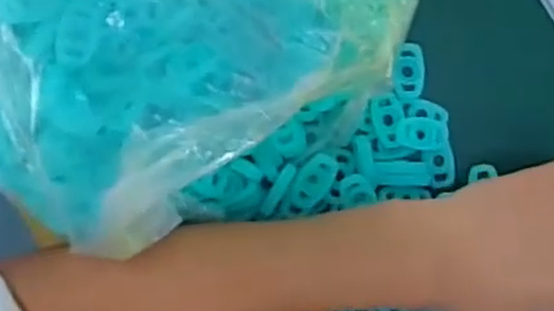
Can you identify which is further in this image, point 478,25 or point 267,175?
point 478,25

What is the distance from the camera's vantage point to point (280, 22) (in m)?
0.38

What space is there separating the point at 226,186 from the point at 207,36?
0.08 metres

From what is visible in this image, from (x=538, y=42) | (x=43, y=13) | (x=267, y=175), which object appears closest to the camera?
(x=43, y=13)

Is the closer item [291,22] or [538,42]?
[291,22]

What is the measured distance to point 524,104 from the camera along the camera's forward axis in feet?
1.57

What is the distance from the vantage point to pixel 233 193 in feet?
1.33

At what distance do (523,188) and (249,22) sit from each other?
0.553 ft

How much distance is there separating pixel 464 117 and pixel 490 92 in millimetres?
29

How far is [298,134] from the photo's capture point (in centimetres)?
41.3

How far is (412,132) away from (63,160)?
7.32 inches

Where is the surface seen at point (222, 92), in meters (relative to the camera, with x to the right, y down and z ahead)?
(-0.027, -0.033, 0.393)

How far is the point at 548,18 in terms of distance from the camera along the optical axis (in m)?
0.43

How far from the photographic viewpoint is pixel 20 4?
1.147 ft

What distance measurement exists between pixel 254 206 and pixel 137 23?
11.6 cm

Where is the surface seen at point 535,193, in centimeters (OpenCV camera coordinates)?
(13.8, 2.0, 38.7)

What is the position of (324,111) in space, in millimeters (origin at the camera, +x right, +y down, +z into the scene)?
(28, -25, 419)

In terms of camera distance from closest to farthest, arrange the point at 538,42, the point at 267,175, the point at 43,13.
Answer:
the point at 43,13 < the point at 267,175 < the point at 538,42

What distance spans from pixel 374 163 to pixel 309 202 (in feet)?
0.14

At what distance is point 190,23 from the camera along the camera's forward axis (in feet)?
1.26

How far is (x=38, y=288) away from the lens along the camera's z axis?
378 mm

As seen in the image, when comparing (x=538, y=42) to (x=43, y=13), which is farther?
(x=538, y=42)

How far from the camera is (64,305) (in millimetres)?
380
